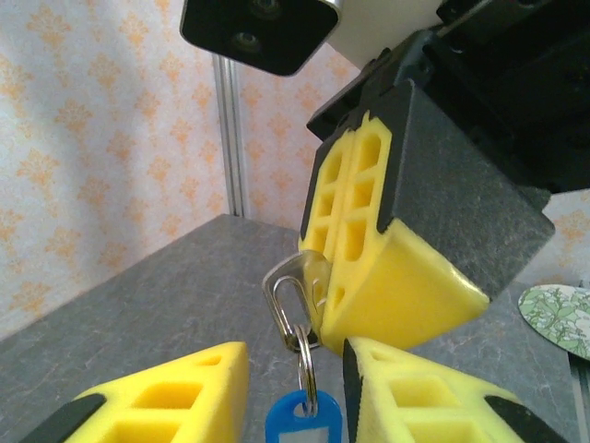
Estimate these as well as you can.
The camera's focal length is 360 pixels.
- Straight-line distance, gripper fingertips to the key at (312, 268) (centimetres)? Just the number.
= 2.3
